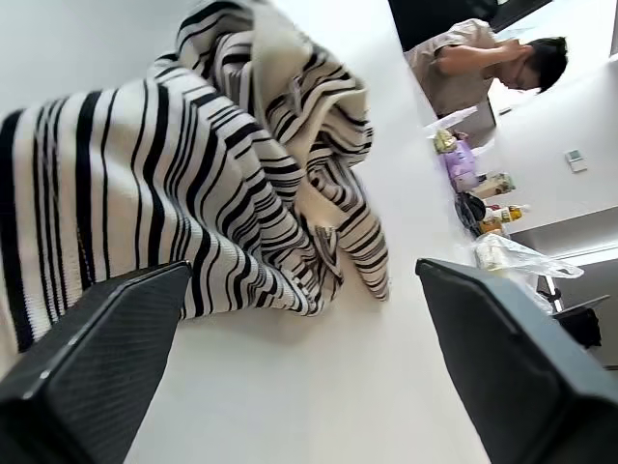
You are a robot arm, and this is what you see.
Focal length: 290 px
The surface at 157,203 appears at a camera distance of 0.103 m.
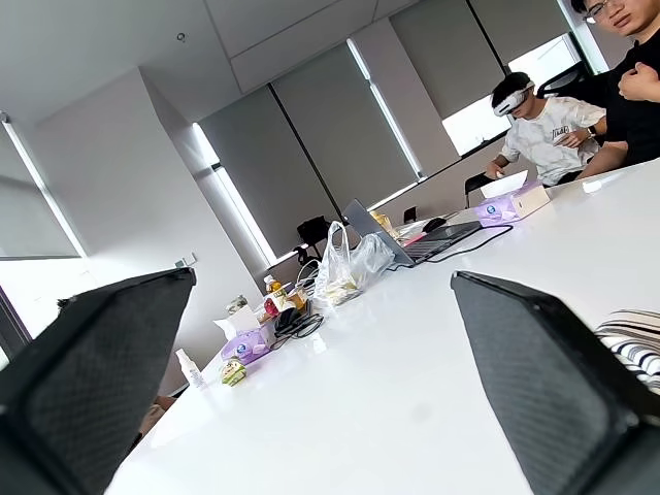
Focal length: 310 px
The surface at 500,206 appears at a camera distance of 0.751 m.
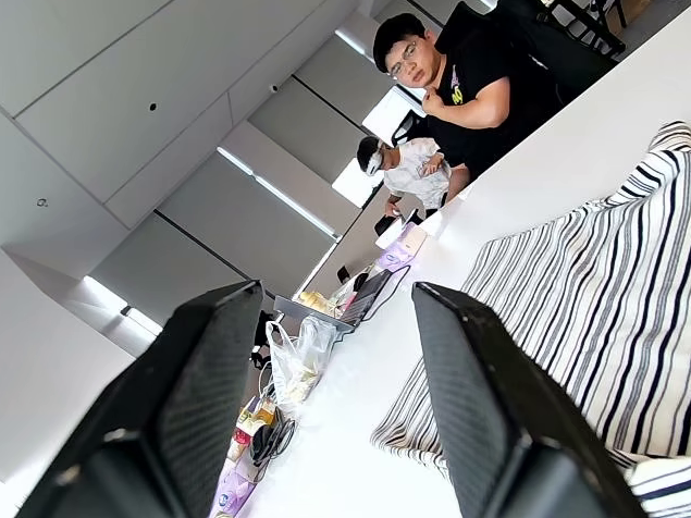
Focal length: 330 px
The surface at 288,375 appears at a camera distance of 0.927 m.
